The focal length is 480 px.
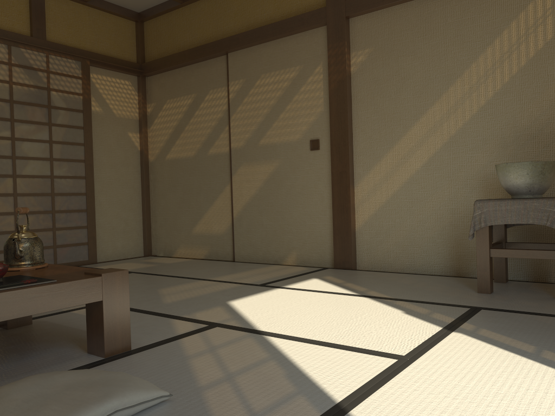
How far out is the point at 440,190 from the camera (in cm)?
382

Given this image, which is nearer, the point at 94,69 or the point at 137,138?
the point at 94,69

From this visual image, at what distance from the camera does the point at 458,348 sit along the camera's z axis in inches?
77.3

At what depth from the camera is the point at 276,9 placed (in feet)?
15.5

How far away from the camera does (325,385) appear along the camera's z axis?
5.31 ft

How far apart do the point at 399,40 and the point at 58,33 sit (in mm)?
3580

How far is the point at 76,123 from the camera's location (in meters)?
5.18

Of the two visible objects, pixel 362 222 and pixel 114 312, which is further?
pixel 362 222

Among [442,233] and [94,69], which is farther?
[94,69]

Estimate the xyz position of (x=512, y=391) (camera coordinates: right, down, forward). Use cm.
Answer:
(75, 58, 152)

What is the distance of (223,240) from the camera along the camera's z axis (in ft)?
17.4

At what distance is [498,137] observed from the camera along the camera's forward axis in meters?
3.55

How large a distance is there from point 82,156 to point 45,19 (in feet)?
4.79

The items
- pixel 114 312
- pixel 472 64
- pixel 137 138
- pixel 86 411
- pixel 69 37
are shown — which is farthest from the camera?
pixel 137 138

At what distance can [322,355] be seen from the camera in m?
1.94

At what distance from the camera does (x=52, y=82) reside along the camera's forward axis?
4975 mm

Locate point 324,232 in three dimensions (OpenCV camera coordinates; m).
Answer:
(0.44, 0.23, 4.49)

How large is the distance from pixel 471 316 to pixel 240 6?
3914 millimetres

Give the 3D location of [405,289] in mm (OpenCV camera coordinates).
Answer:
(866, 551, 3248)

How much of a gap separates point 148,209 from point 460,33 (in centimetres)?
401

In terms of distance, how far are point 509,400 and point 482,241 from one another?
1717mm

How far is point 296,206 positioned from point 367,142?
95 cm

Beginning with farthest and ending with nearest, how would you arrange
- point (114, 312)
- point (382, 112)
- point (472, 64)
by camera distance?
point (382, 112) → point (472, 64) → point (114, 312)
